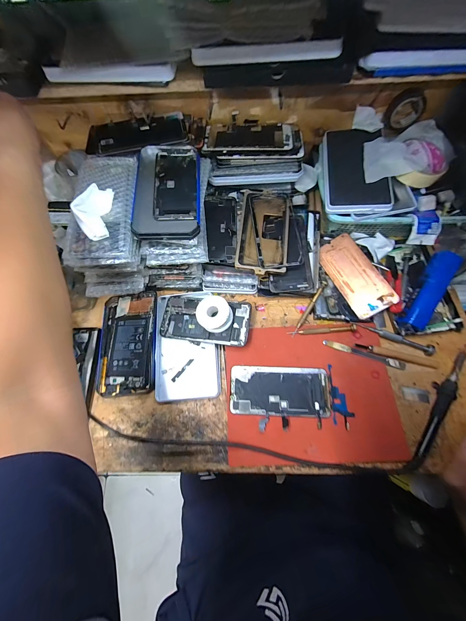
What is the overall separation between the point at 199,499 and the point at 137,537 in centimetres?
66.7

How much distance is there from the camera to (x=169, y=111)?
41.2 centimetres

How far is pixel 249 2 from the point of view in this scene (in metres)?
0.25

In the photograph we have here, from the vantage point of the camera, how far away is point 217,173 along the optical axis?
42.9 cm

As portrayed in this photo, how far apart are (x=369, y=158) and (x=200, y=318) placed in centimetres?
39.5

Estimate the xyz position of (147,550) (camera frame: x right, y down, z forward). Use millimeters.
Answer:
(-291, 816, 818)

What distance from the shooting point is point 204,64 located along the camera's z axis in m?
0.30

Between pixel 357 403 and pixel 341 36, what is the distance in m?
0.47

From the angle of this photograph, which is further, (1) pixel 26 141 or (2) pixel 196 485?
(2) pixel 196 485

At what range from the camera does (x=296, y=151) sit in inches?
16.18

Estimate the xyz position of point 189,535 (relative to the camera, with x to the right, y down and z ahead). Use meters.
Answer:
(-0.076, 0.394, 0.422)

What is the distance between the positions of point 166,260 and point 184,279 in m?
0.07

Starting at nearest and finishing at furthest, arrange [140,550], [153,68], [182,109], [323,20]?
[323,20] < [153,68] < [182,109] < [140,550]

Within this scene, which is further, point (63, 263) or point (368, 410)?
point (368, 410)

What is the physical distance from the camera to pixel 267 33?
0.893 feet

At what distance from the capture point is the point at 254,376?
0.38 m

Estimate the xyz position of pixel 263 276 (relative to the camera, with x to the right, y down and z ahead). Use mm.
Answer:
(54, -59, 420)

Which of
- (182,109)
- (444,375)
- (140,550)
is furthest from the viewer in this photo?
(140,550)

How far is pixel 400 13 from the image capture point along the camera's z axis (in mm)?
257

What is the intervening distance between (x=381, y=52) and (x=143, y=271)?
1.391 feet

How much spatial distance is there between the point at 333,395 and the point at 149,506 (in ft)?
2.99

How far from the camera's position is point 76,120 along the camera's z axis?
426 millimetres

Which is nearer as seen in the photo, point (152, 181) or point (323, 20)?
point (323, 20)
